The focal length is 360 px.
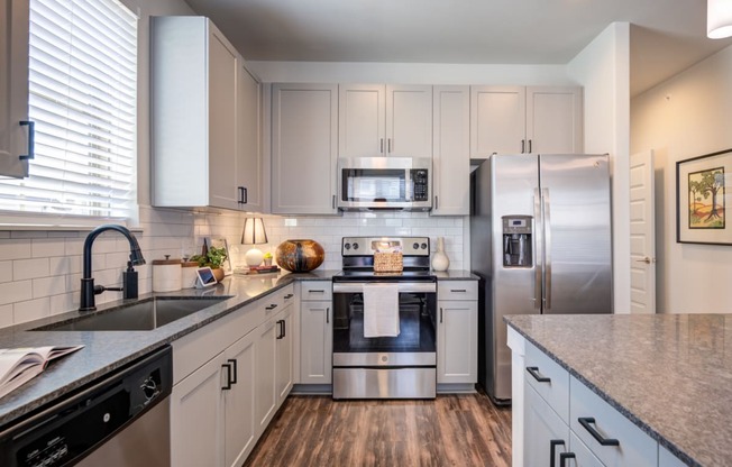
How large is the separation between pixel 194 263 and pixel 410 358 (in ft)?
5.33

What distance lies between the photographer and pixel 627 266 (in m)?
2.61

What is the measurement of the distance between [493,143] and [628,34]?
1.15m

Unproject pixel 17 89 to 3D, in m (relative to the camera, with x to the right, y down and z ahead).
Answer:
(-0.92, -0.38, 0.96)

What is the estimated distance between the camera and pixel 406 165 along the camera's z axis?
289 cm

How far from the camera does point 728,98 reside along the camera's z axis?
2.95m

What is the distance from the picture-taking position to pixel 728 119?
296 centimetres

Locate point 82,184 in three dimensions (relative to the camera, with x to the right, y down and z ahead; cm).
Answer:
(-123, -21, 157)

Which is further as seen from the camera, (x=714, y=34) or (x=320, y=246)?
(x=320, y=246)

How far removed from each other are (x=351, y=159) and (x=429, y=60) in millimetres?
1180

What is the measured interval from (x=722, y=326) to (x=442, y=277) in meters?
1.60

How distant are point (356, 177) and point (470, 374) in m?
1.75

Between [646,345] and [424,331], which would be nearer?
[646,345]

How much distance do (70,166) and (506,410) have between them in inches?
114

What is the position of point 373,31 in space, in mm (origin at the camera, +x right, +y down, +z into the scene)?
(55, -1512, 2713)

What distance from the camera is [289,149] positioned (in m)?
3.01

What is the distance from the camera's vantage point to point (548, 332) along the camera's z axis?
121 cm

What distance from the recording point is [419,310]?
8.84 feet

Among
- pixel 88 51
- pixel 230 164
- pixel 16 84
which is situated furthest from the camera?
pixel 230 164

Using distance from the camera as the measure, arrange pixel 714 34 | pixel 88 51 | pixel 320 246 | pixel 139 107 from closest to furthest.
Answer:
1. pixel 714 34
2. pixel 88 51
3. pixel 139 107
4. pixel 320 246

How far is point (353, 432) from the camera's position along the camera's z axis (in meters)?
2.24

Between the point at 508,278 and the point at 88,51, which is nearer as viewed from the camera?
the point at 88,51

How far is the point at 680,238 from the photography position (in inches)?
134
